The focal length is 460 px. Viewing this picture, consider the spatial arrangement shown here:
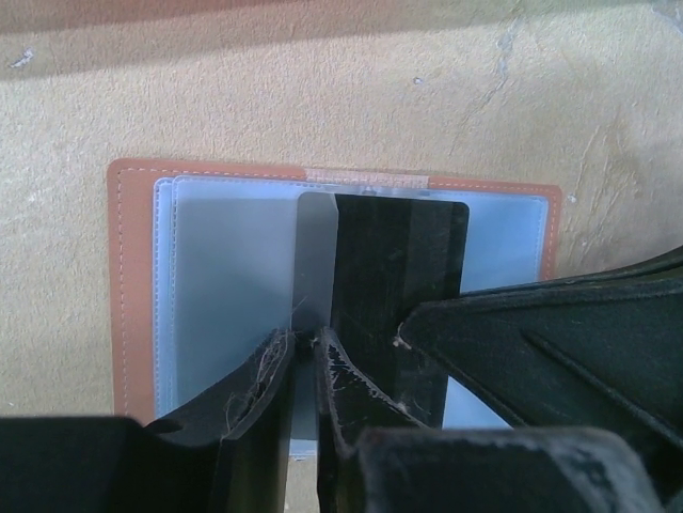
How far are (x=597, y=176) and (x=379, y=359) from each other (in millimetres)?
113

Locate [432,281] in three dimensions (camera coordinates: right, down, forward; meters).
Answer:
(0.034, 0.009, 0.171)

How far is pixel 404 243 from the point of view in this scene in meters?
0.17

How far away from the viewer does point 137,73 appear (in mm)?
130

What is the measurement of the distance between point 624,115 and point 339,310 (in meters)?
0.14

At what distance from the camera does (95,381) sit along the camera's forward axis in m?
0.14

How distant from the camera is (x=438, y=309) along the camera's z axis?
14.6 cm

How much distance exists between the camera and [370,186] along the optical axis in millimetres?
157

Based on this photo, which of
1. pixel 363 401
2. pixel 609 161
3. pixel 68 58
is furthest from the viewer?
pixel 609 161

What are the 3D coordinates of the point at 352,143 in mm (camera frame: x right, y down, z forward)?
(4, -37, 153)

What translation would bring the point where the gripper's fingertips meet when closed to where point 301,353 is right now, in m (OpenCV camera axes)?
(-0.002, 0.007, 0.012)

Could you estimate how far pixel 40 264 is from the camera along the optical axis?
0.13 m

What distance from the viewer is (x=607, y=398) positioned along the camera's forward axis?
125mm

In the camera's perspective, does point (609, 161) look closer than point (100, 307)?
No

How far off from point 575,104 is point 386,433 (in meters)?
0.18

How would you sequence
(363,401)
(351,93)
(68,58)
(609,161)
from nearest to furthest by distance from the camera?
(363,401)
(68,58)
(351,93)
(609,161)

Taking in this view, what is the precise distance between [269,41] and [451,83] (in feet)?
0.21

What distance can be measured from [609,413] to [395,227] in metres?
0.08

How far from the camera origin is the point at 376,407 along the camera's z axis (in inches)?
3.23

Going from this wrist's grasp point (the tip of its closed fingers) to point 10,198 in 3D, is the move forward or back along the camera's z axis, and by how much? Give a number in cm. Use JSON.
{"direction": "back", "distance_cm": 2.2}

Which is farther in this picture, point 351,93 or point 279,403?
point 351,93

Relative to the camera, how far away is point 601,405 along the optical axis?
0.13m

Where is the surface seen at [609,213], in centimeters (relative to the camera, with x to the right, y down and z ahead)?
(11.0, -1.8, 19.0)

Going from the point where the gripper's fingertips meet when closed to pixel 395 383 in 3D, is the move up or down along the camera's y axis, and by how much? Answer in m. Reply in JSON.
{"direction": "down", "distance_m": 0.021}

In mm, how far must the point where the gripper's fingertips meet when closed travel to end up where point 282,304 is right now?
15

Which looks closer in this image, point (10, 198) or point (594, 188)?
point (10, 198)

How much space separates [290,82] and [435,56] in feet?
0.17
